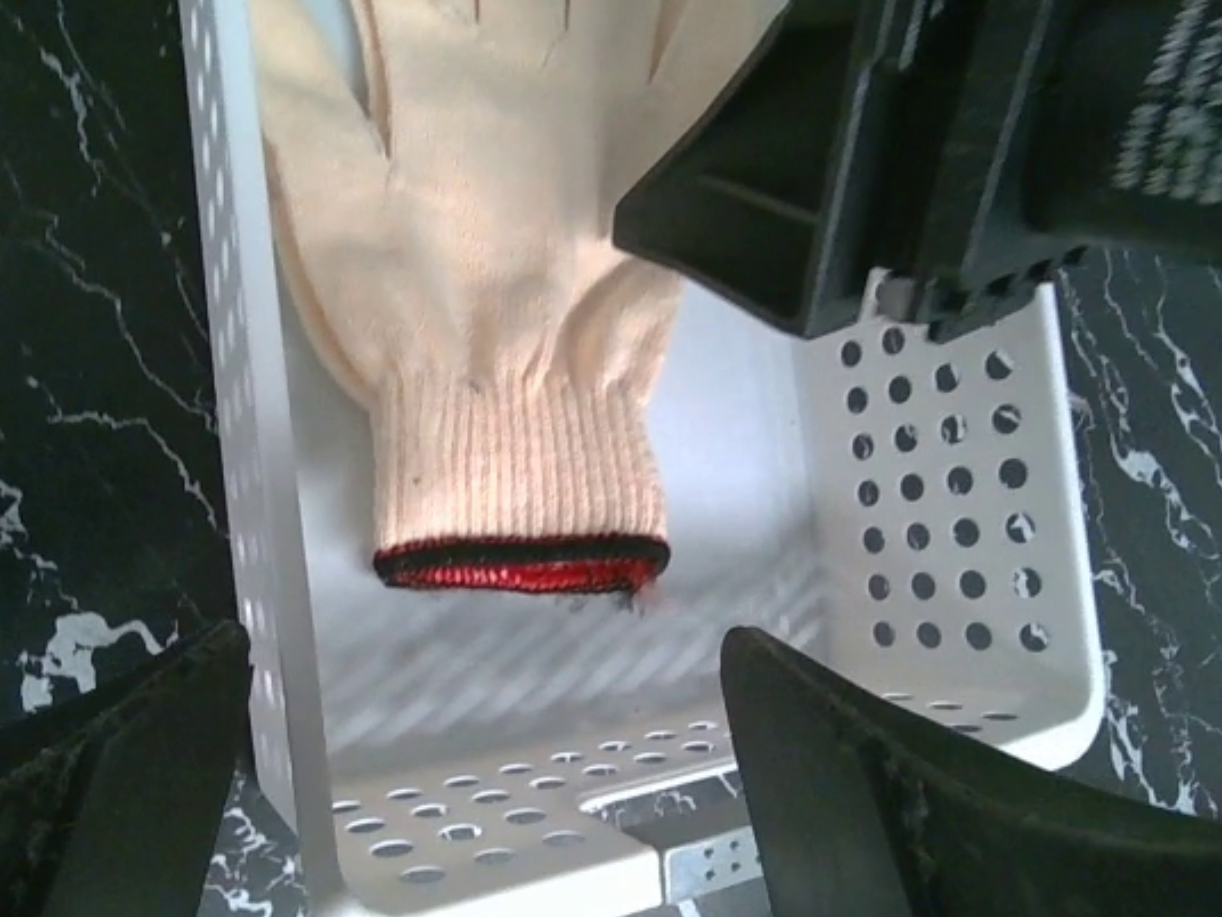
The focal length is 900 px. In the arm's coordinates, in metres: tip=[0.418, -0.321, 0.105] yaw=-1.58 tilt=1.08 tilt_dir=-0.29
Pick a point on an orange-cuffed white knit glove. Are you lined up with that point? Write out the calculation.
Orange-cuffed white knit glove: pixel (468, 297)
Going straight down, the gripper lands at: (333, 650)
Gap right in the image: about 0.025 m
Gap up in the image: about 0.088 m
Image right, in the arm's axes = (cos(yaw), sin(yaw)) = (cos(-1.58), sin(-1.58)) = (-0.009, -1.000)
Image up, in the arm's axes = (-sin(yaw), cos(yaw)) = (1.000, -0.009)
Move = gap right * image right + gap up * image up = 0.025 * (-0.009, -1.000) + 0.088 * (1.000, -0.009) = (0.088, -0.026) m
New position = tip + move = (0.418, -0.321) + (0.088, -0.026) = (0.506, -0.347) m
Length of the move = sqrt(0.088^2 + (-0.026)^2) = 0.092 m
Lined up (within 0.02 m)? 0.092 >= 0.02, so no
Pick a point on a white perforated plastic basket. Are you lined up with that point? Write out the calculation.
White perforated plastic basket: pixel (874, 484)
Going straight down, the gripper lands at: (333, 650)
Gap right in the image: about 0.174 m
Gap up in the image: about 0.055 m
Image right, in the arm's axes = (cos(yaw), sin(yaw)) = (cos(-1.58), sin(-1.58)) = (-0.009, -1.000)
Image up, in the arm's axes = (-sin(yaw), cos(yaw)) = (1.000, -0.009)
Move = gap right * image right + gap up * image up = 0.174 * (-0.009, -1.000) + 0.055 * (1.000, -0.009) = (0.053, -0.174) m
New position = tip + move = (0.418, -0.321) + (0.053, -0.174) = (0.471, -0.495) m
Length of the move = sqrt(0.053^2 + (-0.174)^2) = 0.182 m
Lined up (within 0.02 m)? 0.182 >= 0.02, so no
